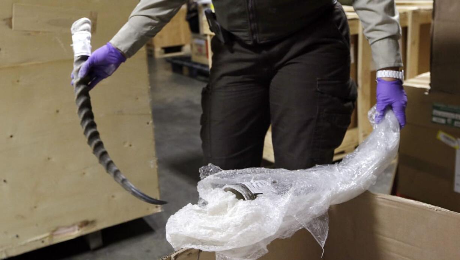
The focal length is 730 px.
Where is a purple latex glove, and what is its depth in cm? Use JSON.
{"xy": [101, 64], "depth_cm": 217.1}
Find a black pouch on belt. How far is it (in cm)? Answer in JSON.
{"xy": [217, 26], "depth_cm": 224.1}
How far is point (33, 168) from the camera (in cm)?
259.1
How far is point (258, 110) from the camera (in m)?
2.265
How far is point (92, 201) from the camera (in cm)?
273.4
